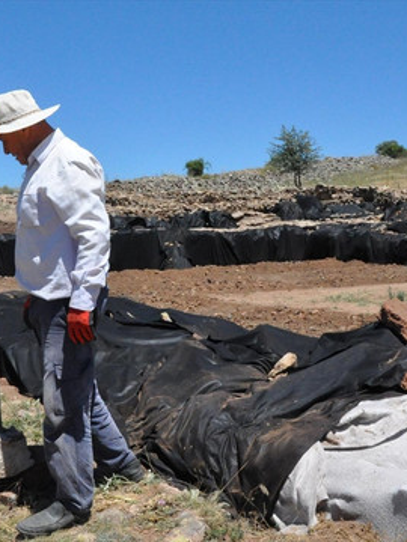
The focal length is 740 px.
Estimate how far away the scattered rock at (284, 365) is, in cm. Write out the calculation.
Edge pixels: (270, 378), (295, 353)
Physical span ≈ 22.1 cm
Span in the image = sqrt((295 - 270)^2 + (378 - 353)^2) = 35 px
Depth = focal length * physical span / span in the image = 740 * 22.1 / 35 = 467.3 cm
